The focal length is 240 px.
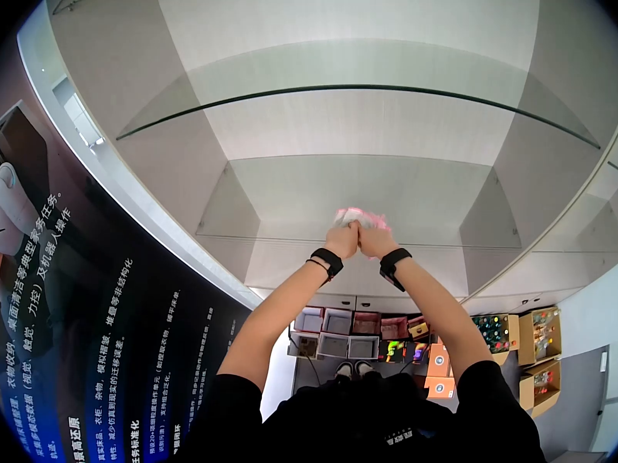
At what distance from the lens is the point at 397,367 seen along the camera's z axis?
1096mm

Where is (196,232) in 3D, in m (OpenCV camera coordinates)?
(-0.348, 0.002, 0.681)

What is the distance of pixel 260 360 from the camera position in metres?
0.28

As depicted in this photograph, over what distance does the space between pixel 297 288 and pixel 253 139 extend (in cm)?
56.7

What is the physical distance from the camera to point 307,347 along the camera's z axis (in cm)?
131.5

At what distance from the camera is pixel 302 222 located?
1.06m

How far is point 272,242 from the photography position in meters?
1.12

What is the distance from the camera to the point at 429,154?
0.70 metres

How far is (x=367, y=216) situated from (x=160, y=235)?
21.11 inches

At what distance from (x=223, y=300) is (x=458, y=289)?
98.3 cm

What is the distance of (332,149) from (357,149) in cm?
8.1

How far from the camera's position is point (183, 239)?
618mm

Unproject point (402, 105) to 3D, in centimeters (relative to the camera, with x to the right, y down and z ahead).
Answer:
(25.3, -35.1, 55.4)

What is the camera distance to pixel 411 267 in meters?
0.37

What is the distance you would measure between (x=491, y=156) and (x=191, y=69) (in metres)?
1.00

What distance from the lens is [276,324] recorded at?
0.33 m

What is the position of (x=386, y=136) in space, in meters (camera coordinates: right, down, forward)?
(0.236, -0.294, 0.663)
